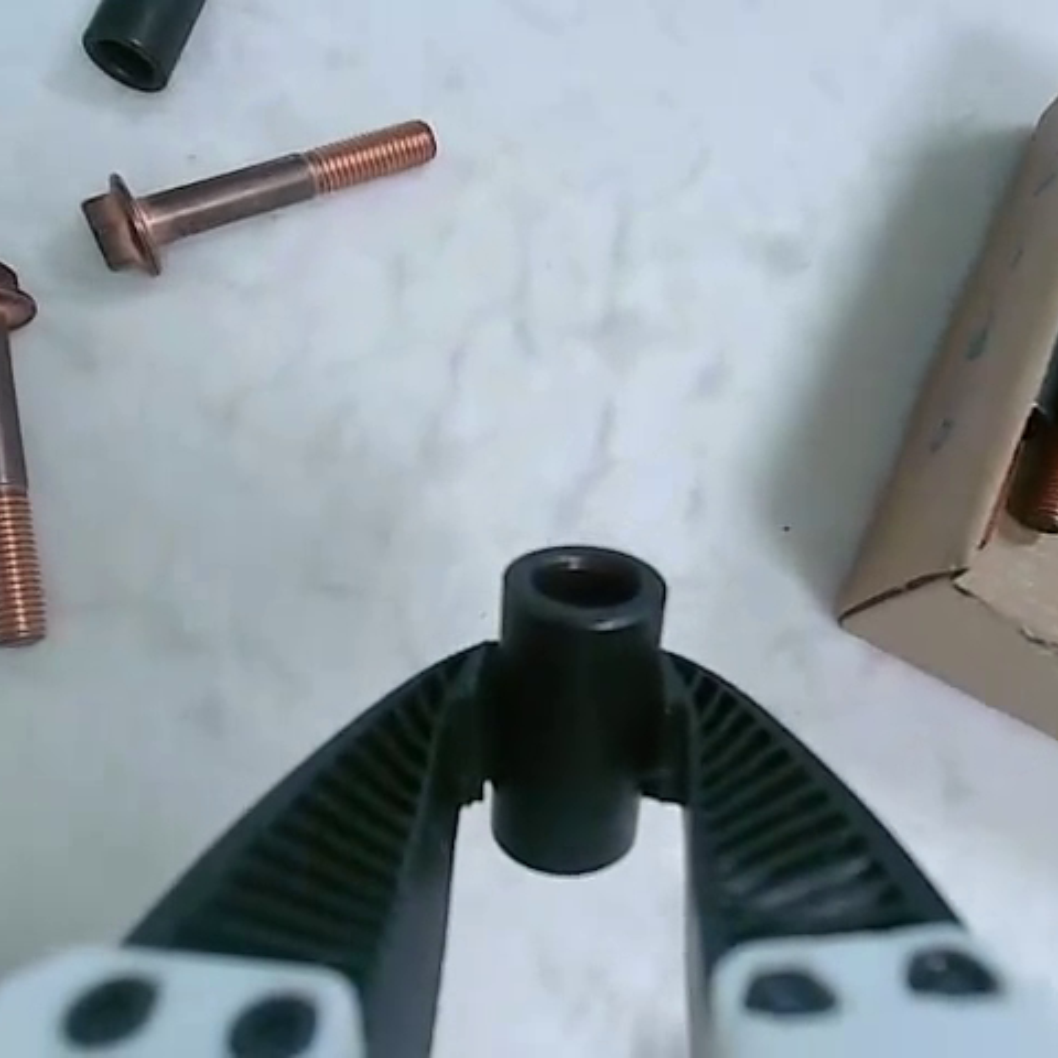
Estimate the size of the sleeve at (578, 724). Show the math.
Actual span ≈ 4.2 cm
Opposite edges: (566, 547), (589, 872)
Span in pixels = √((589 − 566)² + (872 − 547)²) = 326 px
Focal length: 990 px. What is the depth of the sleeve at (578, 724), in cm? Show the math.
Depth = focal length × actual span ÷ span in pixels = 990 × 4.2 ÷ 326 = 12.8 cm
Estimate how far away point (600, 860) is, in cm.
12.8
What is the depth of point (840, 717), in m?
0.207
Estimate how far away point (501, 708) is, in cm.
12.3
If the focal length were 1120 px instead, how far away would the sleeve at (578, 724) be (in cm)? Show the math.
Depth = focal length × actual span ÷ span in pixels = 1120 × 4.2 ÷ 326 = 14.4 cm
